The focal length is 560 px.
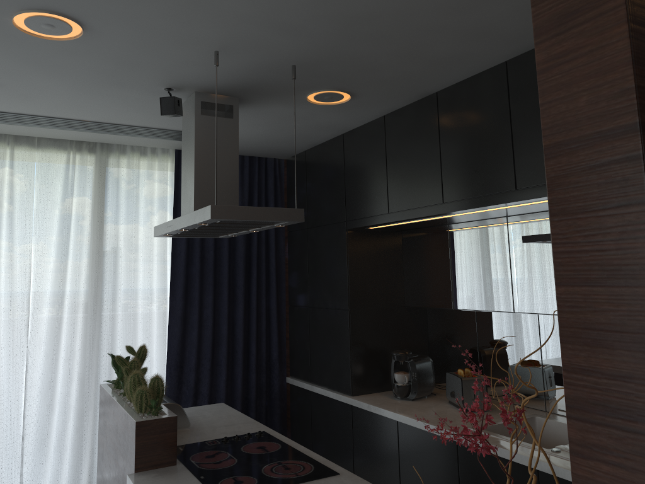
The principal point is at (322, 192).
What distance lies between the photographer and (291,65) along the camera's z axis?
8.73 feet

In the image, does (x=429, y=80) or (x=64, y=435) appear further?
(x=64, y=435)

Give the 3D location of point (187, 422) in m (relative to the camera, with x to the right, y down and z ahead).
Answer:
(-0.73, 1.24, 2.99)

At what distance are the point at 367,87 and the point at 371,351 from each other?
184cm

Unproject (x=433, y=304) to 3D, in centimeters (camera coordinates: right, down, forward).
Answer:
(74, 75, 373)

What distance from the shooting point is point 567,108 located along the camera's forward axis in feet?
1.94

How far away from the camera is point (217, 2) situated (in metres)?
2.04

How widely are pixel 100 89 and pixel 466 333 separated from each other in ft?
8.91

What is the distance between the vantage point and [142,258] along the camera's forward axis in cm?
420

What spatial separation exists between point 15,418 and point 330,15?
10.8 feet

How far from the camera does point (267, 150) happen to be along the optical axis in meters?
4.42

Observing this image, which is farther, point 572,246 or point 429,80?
point 429,80

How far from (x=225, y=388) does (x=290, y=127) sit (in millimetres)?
2045

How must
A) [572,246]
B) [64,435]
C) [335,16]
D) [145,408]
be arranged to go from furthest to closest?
[64,435]
[145,408]
[335,16]
[572,246]

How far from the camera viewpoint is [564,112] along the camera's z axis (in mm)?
593

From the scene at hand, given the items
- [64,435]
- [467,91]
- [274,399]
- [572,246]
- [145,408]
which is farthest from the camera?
[274,399]

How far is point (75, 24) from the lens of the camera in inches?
86.0

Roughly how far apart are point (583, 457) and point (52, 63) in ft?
8.71

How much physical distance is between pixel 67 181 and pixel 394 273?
7.91ft

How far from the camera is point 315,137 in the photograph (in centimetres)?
404

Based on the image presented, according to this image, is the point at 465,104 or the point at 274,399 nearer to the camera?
the point at 465,104

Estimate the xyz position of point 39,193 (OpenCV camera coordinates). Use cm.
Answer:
(-198, 1, 389)

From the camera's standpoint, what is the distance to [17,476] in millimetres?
3585
